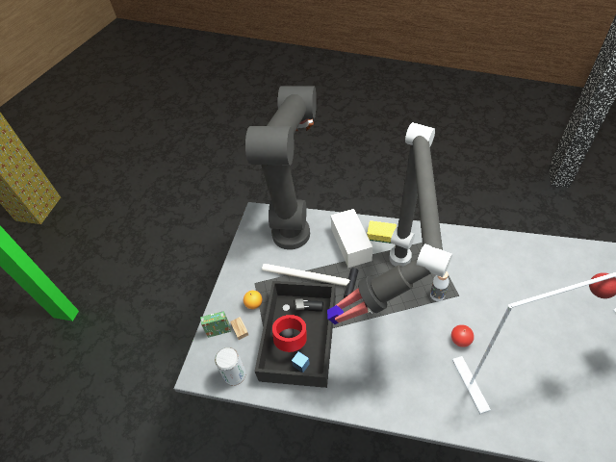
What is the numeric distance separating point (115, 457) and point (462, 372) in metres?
1.568

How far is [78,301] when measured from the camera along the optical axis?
8.346ft

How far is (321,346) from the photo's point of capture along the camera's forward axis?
139.7cm

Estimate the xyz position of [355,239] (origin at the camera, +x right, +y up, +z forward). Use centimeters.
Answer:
(15.9, -2.7, 154.8)

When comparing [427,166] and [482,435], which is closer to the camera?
[427,166]

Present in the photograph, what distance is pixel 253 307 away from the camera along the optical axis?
147.1cm

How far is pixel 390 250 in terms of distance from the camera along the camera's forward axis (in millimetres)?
1607

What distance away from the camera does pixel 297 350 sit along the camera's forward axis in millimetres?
1395

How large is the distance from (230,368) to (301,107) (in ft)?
2.677

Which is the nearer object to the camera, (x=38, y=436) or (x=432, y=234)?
(x=432, y=234)

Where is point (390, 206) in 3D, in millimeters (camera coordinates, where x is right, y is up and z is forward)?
(500, 149, 2808)

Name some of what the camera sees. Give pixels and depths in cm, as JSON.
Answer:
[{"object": "box", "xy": [351, 238], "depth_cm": 155.2}, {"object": "block", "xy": [239, 328], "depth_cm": 144.1}]

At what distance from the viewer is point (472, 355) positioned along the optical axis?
1.349m

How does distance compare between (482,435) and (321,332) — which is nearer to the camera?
(482,435)

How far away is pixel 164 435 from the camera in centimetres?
205.6

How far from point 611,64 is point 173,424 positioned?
2.627 meters

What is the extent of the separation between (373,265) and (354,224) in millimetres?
153

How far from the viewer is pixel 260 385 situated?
1.341 metres
